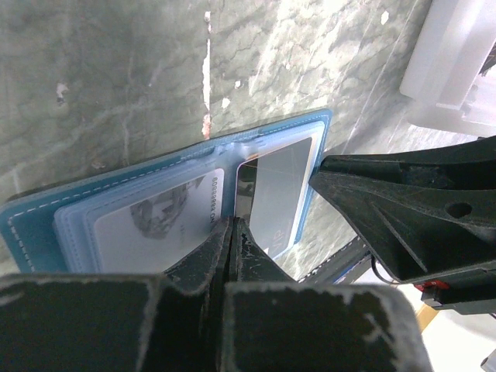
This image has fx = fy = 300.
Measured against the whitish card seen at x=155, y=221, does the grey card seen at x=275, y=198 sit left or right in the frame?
right
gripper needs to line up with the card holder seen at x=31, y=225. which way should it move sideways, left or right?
left
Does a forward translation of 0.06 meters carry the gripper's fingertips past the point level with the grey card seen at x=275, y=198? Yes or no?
yes
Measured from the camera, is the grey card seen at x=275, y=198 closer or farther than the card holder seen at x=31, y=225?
farther
